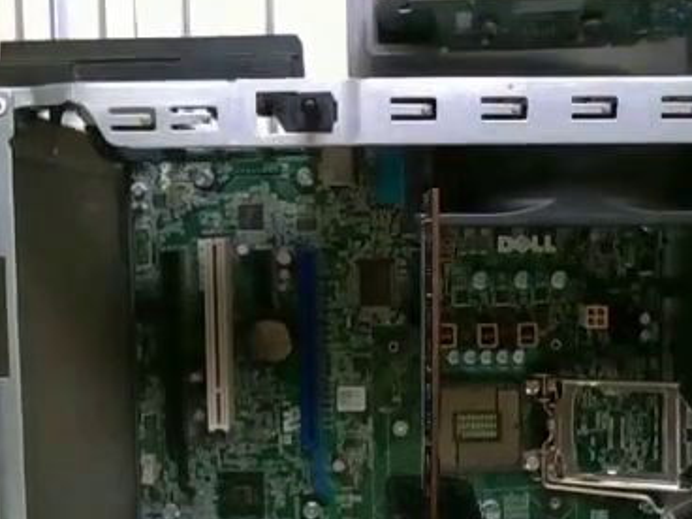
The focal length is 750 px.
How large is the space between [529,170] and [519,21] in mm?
118

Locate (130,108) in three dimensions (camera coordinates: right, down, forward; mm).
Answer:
(-52, -37, 184)

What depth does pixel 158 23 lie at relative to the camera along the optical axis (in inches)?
13.77

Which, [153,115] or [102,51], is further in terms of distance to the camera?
[102,51]

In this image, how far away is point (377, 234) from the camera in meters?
0.341

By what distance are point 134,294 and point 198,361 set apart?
0.043 m

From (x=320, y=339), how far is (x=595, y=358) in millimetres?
127

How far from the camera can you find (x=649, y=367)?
336 millimetres

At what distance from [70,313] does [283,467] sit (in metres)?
0.123

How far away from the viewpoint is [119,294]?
33.9 centimetres

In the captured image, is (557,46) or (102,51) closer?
(102,51)

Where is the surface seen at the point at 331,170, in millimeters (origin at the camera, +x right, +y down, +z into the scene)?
(-6, -38, 317)

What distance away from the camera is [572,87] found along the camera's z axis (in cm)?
17.9

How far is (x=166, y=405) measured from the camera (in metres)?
0.345

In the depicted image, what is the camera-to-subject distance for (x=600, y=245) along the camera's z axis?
13.24 inches

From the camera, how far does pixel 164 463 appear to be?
34.9 cm

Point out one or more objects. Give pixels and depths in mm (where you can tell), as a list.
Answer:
- processor socket (612, 433): 339 mm
- ram (429, 360)

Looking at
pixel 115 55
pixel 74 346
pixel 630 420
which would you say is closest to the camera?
pixel 115 55
